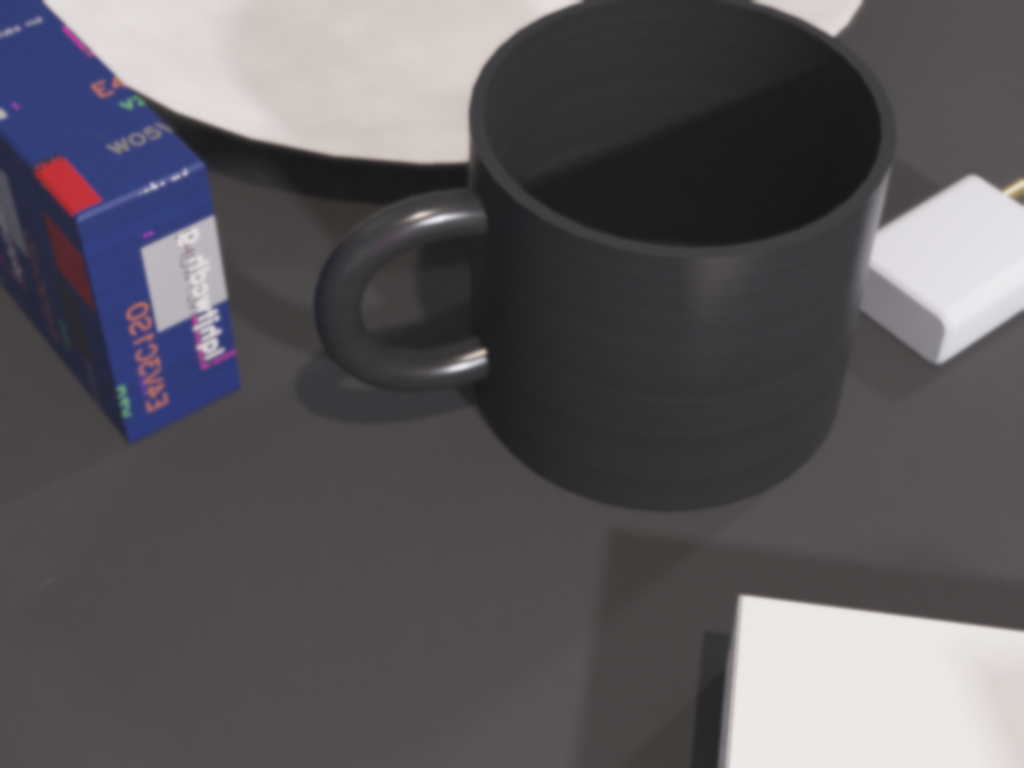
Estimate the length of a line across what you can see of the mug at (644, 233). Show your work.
Physical size ≈ 9.5 cm
Opposite edges: (468, 140), (851, 343)
Size in pixels = √((851 - 468)² + (343 - 140)²) = 433 px
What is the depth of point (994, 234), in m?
0.42
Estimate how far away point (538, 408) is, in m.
0.37
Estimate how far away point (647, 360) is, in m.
0.35
